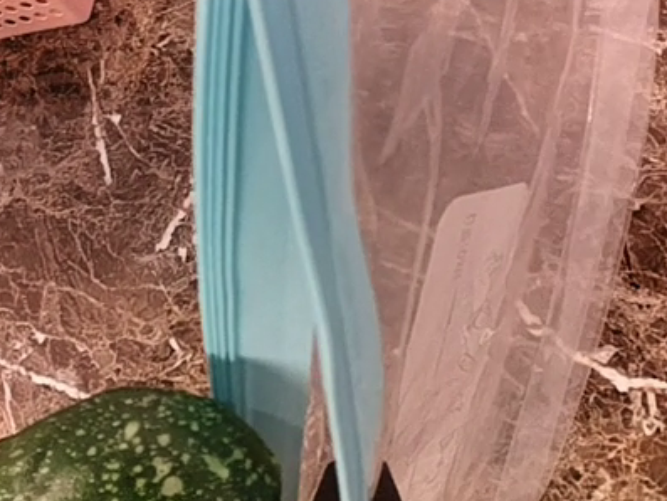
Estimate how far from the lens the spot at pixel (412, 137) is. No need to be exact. about 26 centimeters
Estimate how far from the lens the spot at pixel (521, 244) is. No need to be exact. about 26 centimeters
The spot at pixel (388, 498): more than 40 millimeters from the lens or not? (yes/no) yes
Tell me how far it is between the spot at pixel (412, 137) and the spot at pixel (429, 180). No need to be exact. about 2 centimeters
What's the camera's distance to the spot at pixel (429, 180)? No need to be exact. about 26 centimeters
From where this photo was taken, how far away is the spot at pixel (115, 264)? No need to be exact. about 31 centimeters
